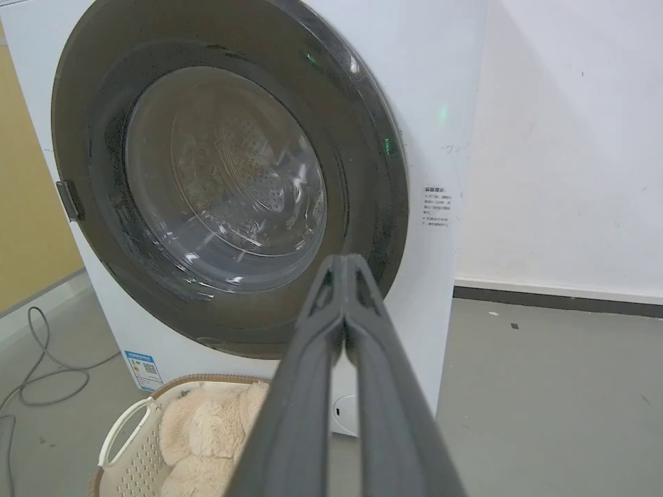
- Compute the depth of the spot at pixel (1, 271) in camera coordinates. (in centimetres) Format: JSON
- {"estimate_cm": 92.9}
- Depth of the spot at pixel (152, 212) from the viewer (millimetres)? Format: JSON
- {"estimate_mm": 526}
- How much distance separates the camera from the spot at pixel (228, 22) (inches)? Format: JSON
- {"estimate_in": 12.9}
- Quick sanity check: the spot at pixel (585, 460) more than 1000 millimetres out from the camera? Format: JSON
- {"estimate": false}
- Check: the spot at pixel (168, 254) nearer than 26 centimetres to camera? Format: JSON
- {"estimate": false}
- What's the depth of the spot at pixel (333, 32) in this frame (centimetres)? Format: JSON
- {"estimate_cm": 31.7}
